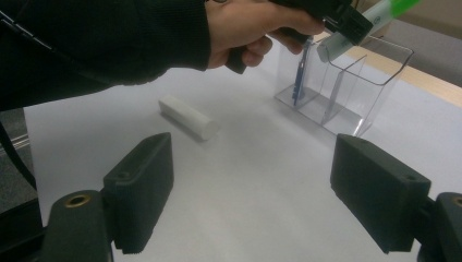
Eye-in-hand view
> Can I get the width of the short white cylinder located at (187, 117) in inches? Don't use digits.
one inch
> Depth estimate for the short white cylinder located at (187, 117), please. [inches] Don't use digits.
eleven inches
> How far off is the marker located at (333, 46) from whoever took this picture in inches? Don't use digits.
ten inches
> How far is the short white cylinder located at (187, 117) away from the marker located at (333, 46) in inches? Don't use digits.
seven inches
